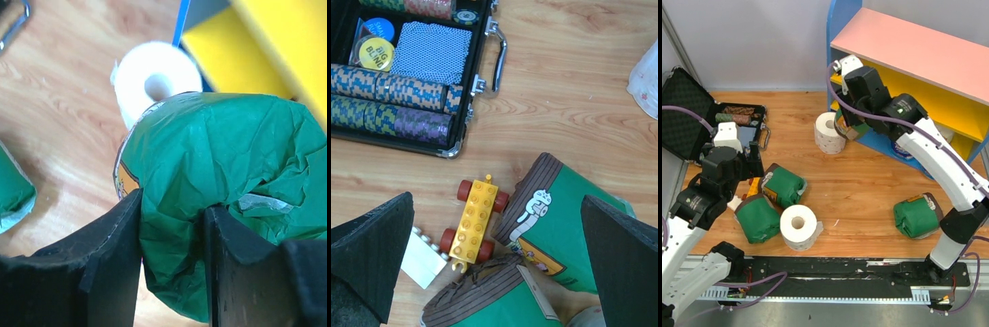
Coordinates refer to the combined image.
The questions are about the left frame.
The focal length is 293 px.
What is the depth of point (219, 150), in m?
0.123
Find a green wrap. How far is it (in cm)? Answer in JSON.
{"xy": [226, 156], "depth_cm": 12.3}
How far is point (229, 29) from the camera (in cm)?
35.4
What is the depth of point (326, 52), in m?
0.222
